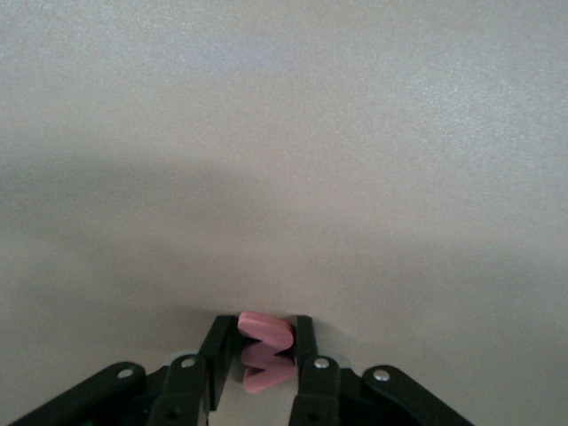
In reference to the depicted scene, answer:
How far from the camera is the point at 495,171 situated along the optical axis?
0.14 m

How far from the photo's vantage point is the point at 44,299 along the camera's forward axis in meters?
0.15

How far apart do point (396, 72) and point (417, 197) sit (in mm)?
50

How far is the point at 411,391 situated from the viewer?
101 millimetres

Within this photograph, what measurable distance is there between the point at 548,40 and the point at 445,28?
0.04 metres

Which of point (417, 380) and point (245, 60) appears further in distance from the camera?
point (417, 380)

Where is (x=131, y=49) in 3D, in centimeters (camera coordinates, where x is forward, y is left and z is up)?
(12.9, 5.9, 6.3)

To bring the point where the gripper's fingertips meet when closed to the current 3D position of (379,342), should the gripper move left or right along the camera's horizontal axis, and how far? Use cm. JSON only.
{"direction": "right", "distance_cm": 5.2}

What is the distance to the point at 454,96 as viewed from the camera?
0.13 metres

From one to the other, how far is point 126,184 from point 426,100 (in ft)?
0.41

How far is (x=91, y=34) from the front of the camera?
0.13m

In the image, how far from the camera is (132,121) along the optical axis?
0.440ft

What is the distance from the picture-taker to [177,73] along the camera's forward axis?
0.13 meters

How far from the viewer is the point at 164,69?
131 mm

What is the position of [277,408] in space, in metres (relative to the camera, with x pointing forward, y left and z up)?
(0.161, 0.004, -0.090)

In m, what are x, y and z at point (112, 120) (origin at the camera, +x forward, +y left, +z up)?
(0.134, 0.068, 0.038)

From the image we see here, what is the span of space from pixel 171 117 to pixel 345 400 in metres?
0.12

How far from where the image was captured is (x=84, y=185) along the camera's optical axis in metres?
0.14

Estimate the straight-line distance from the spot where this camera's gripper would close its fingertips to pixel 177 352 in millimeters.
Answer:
40

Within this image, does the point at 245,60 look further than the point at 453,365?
No

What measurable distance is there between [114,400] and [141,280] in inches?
2.20

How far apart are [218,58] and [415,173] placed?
0.09 m

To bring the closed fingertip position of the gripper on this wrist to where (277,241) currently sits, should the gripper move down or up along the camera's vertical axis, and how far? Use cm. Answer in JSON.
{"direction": "up", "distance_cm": 5.2}

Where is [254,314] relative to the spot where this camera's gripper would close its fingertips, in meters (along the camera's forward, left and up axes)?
(-0.017, 0.004, 0.020)
